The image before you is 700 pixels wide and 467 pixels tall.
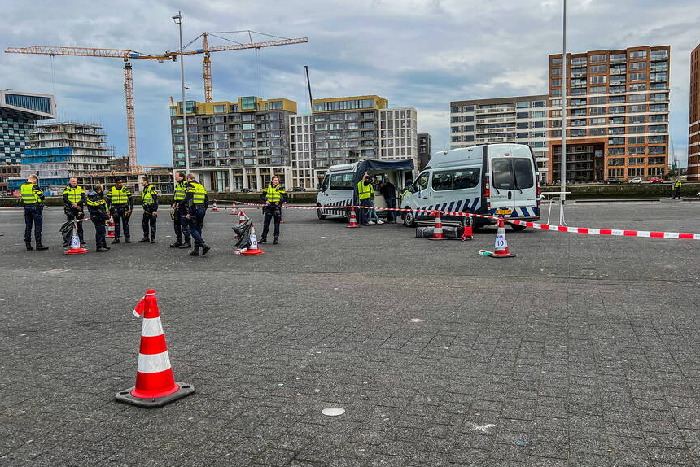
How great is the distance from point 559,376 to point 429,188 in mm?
15167

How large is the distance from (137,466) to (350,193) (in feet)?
68.6

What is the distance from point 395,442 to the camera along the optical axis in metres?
3.34

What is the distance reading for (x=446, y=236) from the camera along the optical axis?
16.4m

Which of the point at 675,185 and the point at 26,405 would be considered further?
the point at 675,185

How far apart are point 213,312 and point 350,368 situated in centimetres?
289

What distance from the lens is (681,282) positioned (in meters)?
8.52

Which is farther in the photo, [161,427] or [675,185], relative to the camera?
[675,185]

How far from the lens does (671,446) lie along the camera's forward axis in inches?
127

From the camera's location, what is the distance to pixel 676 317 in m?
6.32

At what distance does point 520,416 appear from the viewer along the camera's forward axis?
3.69 m

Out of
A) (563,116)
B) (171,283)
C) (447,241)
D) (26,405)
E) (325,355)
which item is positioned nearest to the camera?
(26,405)

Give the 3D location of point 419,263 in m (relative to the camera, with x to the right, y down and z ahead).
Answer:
(1.35, 0.58, 11.25)

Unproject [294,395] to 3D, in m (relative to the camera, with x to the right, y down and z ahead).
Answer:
(-0.40, 1.17, 4.15)

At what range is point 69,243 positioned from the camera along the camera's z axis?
1453 cm

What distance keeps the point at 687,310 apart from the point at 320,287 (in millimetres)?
4811

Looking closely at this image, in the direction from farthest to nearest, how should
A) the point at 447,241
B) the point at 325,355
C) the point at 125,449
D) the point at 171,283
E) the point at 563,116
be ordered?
the point at 563,116
the point at 447,241
the point at 171,283
the point at 325,355
the point at 125,449

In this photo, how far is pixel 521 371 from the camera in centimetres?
457

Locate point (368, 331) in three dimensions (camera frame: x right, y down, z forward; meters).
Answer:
(0.19, 1.01, 5.96)

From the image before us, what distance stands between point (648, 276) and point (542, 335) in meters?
4.51

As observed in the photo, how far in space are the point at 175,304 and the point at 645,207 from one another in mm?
30365

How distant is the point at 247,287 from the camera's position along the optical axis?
28.9 feet
